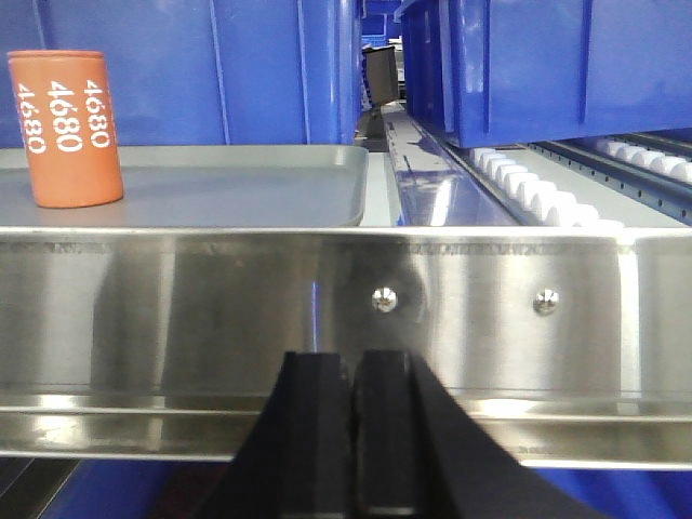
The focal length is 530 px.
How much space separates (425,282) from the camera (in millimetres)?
192

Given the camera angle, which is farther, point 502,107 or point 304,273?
point 502,107

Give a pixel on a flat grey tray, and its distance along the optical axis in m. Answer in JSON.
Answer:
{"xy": [270, 185], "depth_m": 0.360}

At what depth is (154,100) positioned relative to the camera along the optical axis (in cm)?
42.9

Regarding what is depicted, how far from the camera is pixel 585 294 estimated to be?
18.9cm

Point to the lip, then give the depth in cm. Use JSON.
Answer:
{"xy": [196, 314], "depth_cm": 19.7}

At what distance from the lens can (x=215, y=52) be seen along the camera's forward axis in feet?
1.355

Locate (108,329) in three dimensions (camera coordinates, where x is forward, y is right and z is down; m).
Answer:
(0.200, -0.088, 0.032)

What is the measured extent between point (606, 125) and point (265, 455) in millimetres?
556

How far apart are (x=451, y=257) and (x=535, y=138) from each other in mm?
417

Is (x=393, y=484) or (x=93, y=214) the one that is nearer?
(x=393, y=484)

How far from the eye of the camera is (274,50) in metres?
0.413

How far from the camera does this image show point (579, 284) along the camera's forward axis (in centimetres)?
18.8

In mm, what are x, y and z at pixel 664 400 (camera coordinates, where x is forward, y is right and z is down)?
(200, 118, 59)

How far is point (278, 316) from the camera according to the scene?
0.645ft

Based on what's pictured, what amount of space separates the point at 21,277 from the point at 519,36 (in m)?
0.474

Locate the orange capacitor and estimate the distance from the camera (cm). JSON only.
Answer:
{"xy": [64, 128], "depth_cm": 27.8}

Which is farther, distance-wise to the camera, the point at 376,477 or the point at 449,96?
the point at 449,96

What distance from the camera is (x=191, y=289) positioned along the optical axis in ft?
0.640

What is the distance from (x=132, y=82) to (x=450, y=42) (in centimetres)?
30.7
